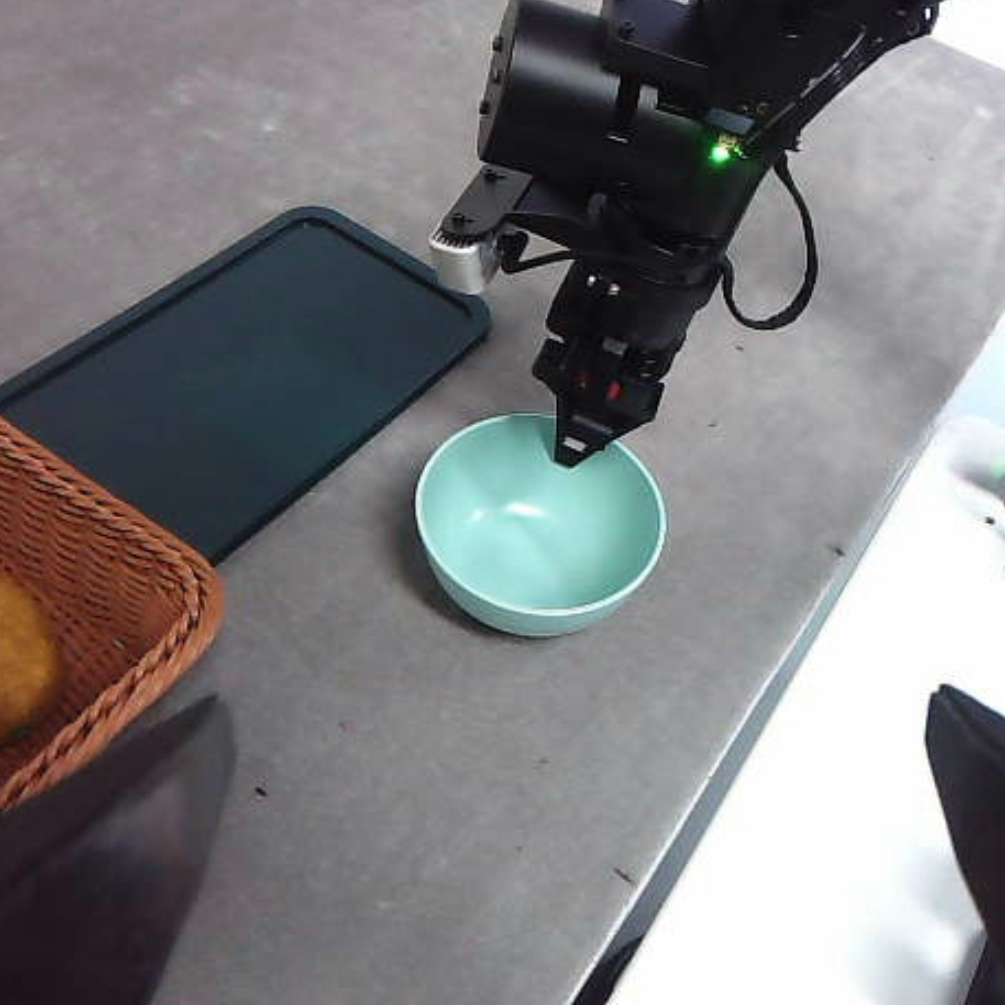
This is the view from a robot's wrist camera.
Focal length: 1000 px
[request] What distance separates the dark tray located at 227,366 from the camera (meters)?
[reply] It's 0.570 m away.
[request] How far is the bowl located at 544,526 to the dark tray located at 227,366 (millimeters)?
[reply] About 208 mm apart.
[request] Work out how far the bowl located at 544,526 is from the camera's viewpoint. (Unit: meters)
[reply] 0.523 m.
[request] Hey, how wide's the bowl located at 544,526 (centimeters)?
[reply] The bowl located at 544,526: about 12.1 cm.
